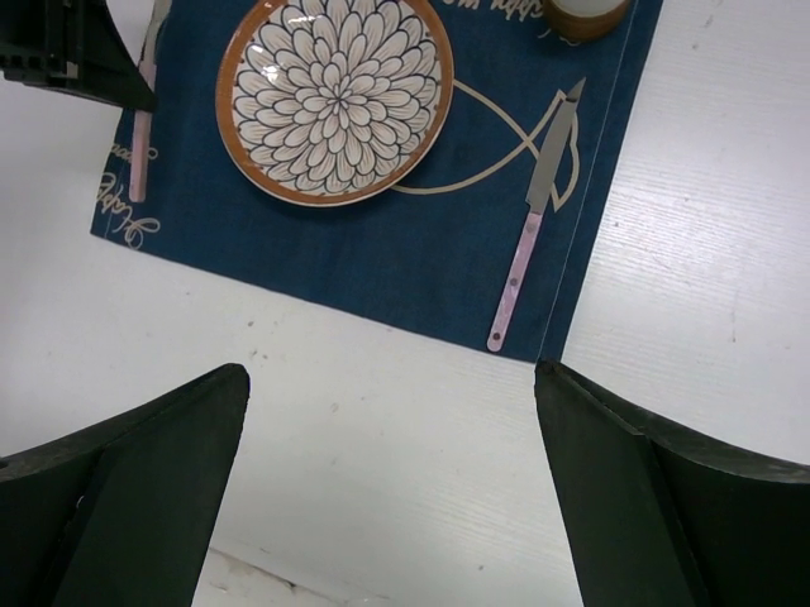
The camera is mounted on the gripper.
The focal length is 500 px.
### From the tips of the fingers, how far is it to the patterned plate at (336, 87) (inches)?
14.3

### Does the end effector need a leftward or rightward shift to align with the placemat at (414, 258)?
right

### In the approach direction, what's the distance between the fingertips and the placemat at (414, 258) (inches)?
8.8

